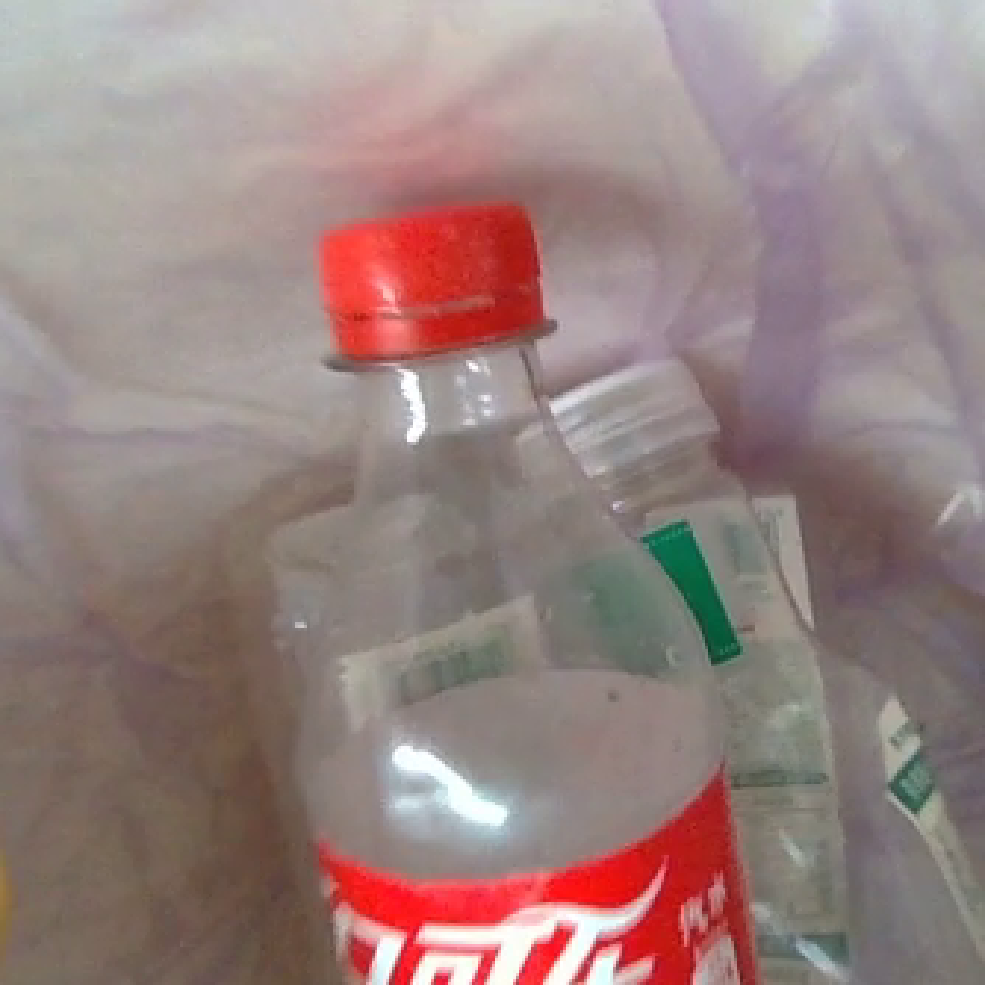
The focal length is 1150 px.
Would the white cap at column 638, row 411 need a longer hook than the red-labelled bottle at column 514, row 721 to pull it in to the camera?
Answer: yes
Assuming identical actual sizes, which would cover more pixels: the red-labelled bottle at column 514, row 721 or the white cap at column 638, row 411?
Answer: the red-labelled bottle
